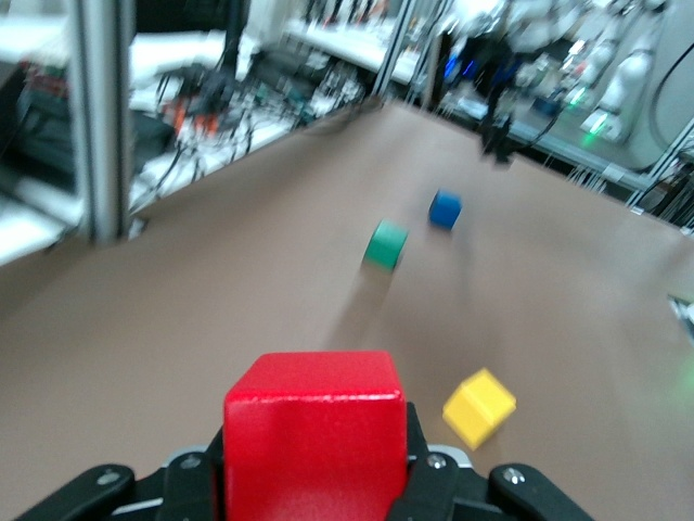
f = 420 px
**Question:** Quick check: the blue cube wider than 3 centimetres? (yes/no)
**Answer:** Yes

**Question:** I'd like to know which is nearer the camera: the red block or the blue cube.
**Answer:** The red block

**Question:** The blue cube located at (x=447, y=206) from the red block located at (x=317, y=420), distance? Roughly is fine. Spell it out.
**Answer:** Seventy-six centimetres

